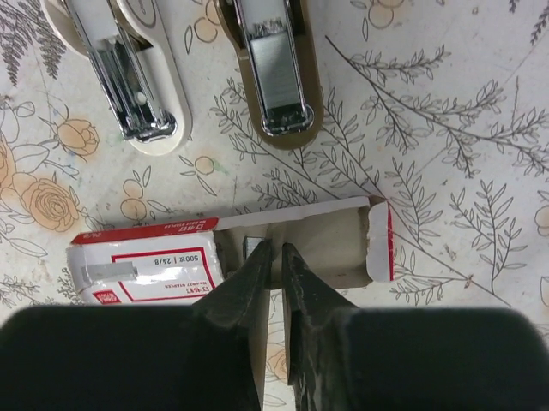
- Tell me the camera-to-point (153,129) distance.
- 12.8 centimetres
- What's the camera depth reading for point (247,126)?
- 13.5 centimetres
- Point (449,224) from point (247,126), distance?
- 9.2 centimetres
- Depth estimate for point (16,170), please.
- 15.5 centimetres
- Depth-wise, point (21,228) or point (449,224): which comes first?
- Point (449,224)
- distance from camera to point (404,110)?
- 12.5 centimetres
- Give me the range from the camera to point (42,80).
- 13.8 centimetres
